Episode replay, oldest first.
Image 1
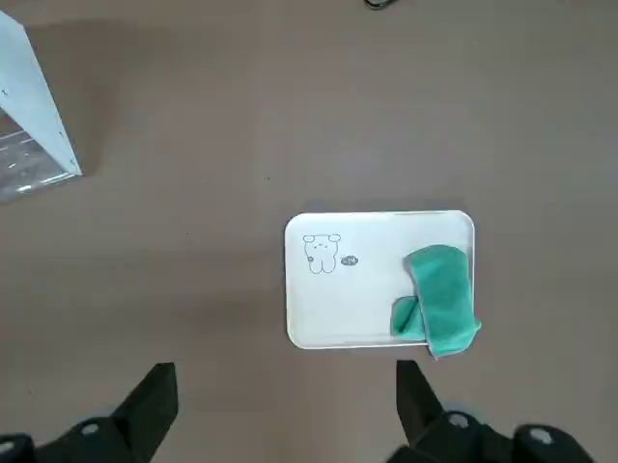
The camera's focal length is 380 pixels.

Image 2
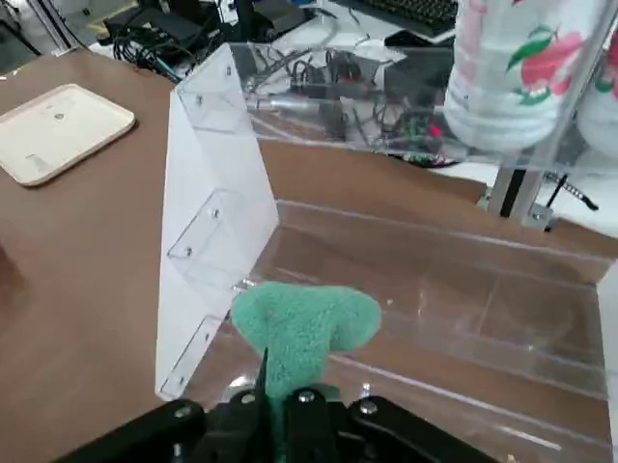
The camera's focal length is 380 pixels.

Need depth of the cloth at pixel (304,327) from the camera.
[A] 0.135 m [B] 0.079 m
[A] 0.135 m
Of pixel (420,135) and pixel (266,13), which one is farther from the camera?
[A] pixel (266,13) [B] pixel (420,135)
[A] pixel (266,13)
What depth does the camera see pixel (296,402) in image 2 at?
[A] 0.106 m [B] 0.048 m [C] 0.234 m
[A] 0.106 m
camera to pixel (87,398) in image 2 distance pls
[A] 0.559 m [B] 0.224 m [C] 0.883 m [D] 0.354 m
[D] 0.354 m
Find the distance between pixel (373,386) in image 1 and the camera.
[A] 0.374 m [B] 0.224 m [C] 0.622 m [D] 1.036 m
[C] 0.622 m
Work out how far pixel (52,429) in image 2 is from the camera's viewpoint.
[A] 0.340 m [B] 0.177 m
[A] 0.340 m
